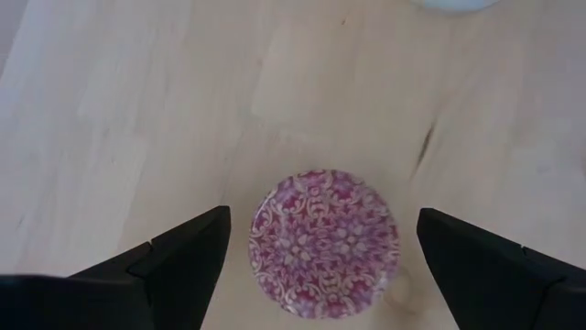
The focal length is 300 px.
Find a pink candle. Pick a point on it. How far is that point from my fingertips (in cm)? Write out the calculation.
Where the fingertips would meet: at (323, 219), depth ≈ 11.0 cm
Pink candle: at (324, 241), depth ≈ 11.2 cm
Forward = object depth - fingertip depth = 11.2 - 11.0 = 0.2 cm
Right of the fingertips ≈ 0.1 cm
Down from the fingertips ≈ 0.9 cm
Straight-line distance = sqrt(forward^2 + right^2 + down^2) = sqrt(0.2^2 + 0.1^2 + 0.9^2) = 0.9 cm
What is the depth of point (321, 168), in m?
0.162
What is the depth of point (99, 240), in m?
0.161
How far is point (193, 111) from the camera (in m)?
0.165
